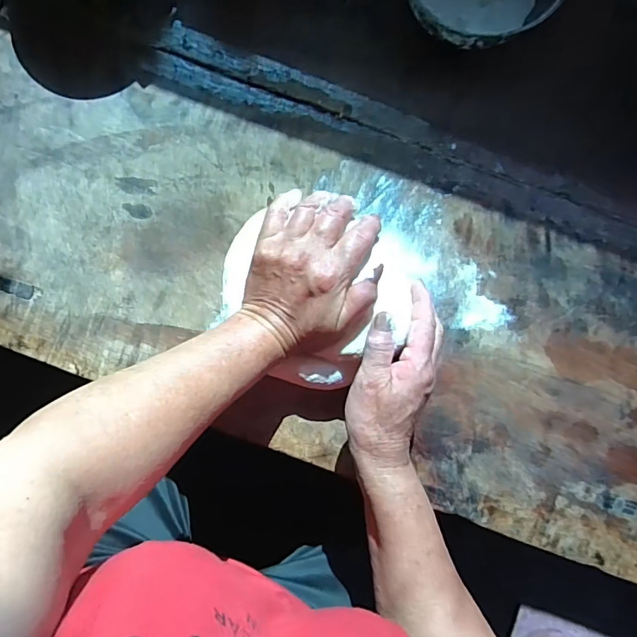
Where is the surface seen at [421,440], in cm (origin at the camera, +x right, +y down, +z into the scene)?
(8.9, 11.1, 44.2)

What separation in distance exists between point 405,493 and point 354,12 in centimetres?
43.5

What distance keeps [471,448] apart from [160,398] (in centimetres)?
29.8

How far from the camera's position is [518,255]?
0.47 m

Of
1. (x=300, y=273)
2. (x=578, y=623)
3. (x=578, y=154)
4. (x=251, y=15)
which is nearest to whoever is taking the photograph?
(x=300, y=273)

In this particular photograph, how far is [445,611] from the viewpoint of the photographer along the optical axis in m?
0.34

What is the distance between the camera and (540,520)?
452mm

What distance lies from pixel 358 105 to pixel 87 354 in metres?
0.34

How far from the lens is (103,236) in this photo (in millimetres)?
426

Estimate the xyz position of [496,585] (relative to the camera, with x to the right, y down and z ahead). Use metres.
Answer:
(0.352, 0.543, 1.001)

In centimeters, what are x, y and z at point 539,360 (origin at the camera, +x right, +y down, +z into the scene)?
(19.7, 4.0, 46.8)

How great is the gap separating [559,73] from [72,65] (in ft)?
1.59

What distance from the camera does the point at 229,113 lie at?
1.479ft

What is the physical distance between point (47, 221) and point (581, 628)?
47.87 inches

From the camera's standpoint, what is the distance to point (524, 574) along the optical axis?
0.99 meters

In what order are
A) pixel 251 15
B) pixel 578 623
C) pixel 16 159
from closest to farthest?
pixel 16 159 → pixel 251 15 → pixel 578 623

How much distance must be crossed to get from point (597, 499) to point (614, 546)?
0.147ft

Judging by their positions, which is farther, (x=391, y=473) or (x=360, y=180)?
(x=360, y=180)

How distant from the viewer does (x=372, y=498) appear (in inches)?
13.99

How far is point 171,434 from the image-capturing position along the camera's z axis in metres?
0.27

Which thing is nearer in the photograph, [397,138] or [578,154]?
[397,138]

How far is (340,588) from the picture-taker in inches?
18.89

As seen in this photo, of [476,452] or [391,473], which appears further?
[476,452]
